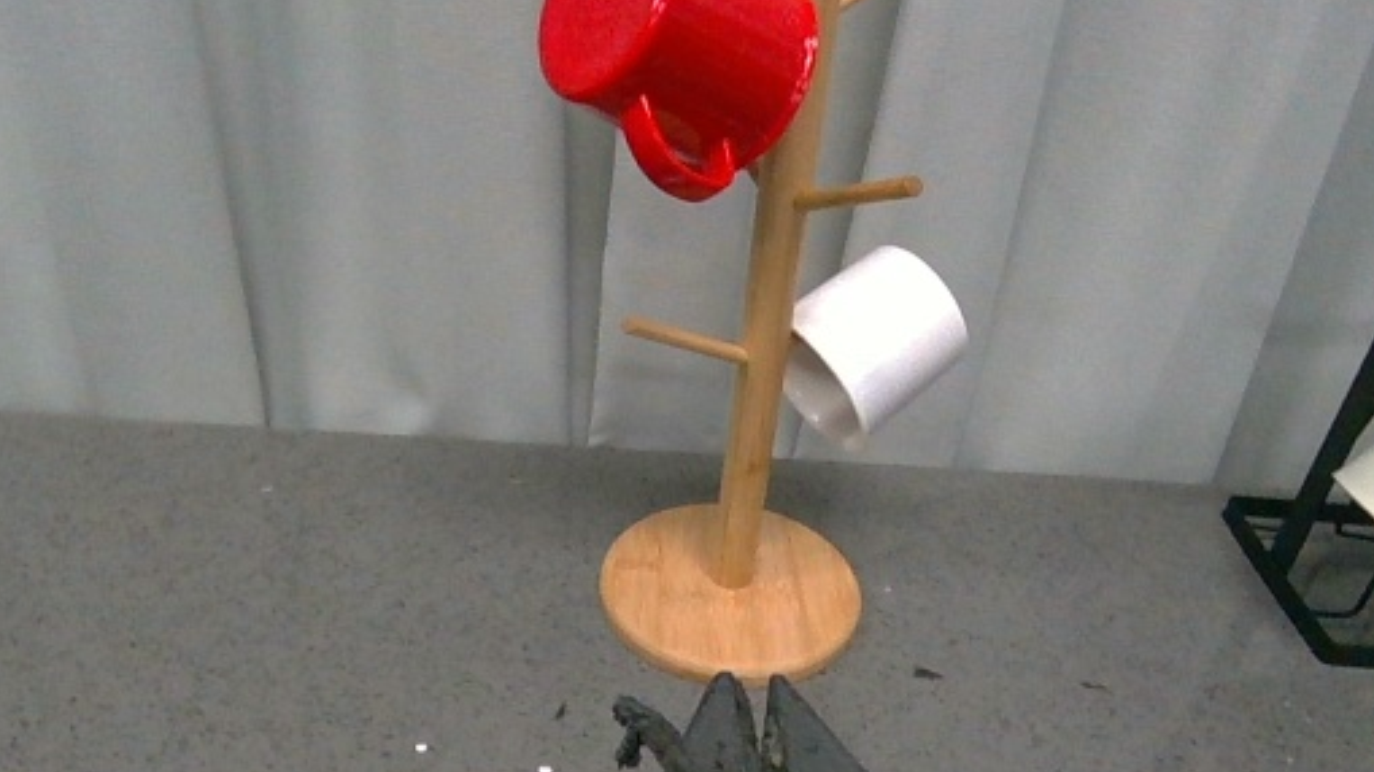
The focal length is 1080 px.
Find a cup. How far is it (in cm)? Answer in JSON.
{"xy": [881, 330], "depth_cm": 45.8}
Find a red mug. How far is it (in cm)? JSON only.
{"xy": [681, 39], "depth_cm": 33.2}
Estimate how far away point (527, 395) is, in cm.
63.5
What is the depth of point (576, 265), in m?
0.598
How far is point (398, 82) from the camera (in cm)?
53.6
